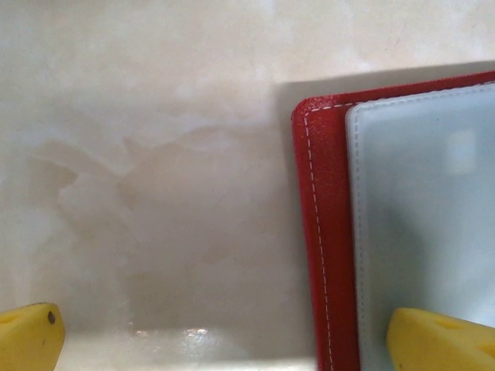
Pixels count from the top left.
So is the red card holder at x=317, y=118 left of the fingers, or right of them? Answer in a sentence. In this image, the red card holder at x=317, y=118 sits on the gripper's right.
Please tell me the depth of the red card holder at x=317, y=118 as seen from the camera. Measure in inches. No need to be exact. Answer in a sentence. From the lens, the red card holder at x=317, y=118 is about 3 inches away.
